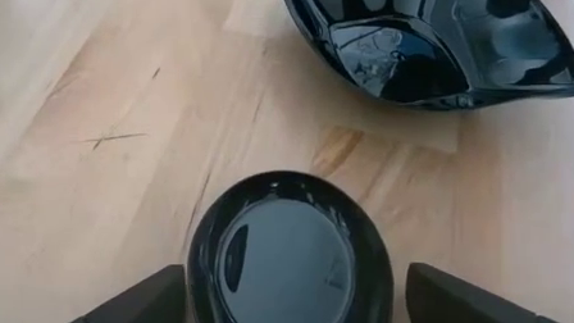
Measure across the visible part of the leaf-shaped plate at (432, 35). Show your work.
Physical size: about 7.9 cm
Edge pixels: (310, 44), (570, 44)
Apparent size = 570 - 310 = 260 px
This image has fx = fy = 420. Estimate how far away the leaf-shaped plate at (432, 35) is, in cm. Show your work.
Distance from the camera = focal length * physical size / apparent size = 420 * 7.9 / 260 = 12.8 cm
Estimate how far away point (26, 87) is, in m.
0.141
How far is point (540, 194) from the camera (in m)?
0.130
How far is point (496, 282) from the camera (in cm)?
11.6
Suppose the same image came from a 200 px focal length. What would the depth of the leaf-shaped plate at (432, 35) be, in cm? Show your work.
Distance from the camera = focal length * physical size / apparent size = 200 * 7.9 / 260 = 6.1 cm
